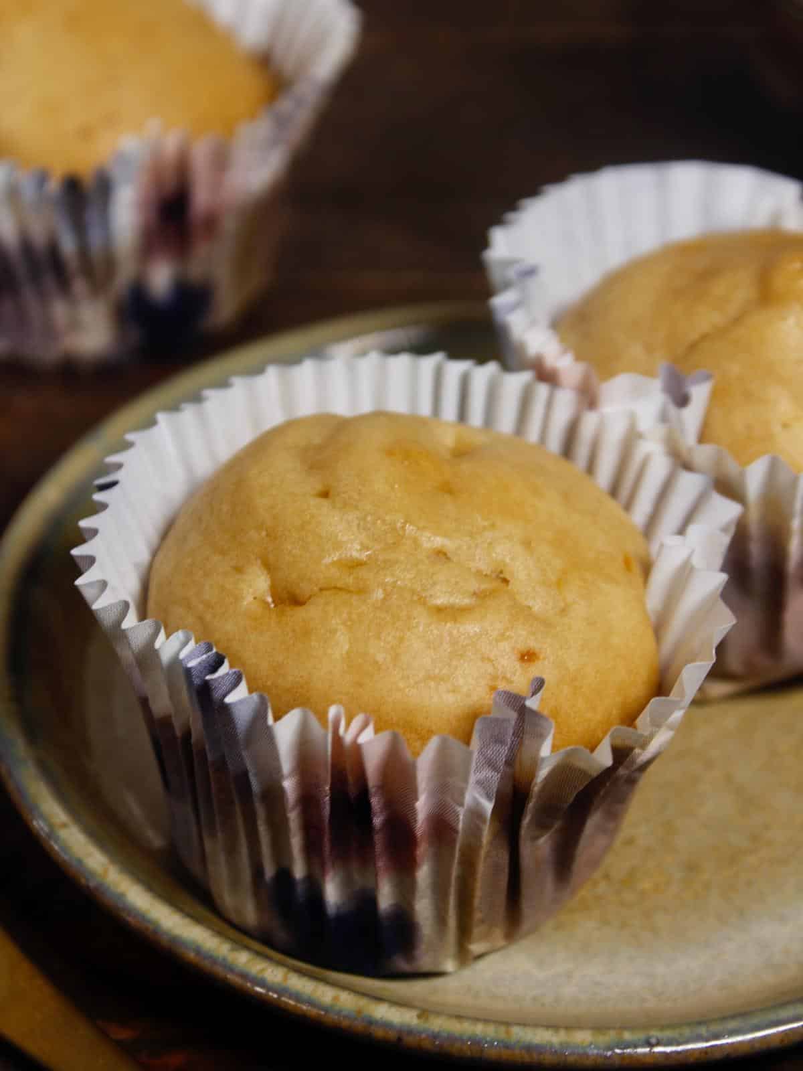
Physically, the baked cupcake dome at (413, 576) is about 53 mm in length.
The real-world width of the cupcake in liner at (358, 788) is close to 66 mm.
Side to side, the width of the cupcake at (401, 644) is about 65 mm.
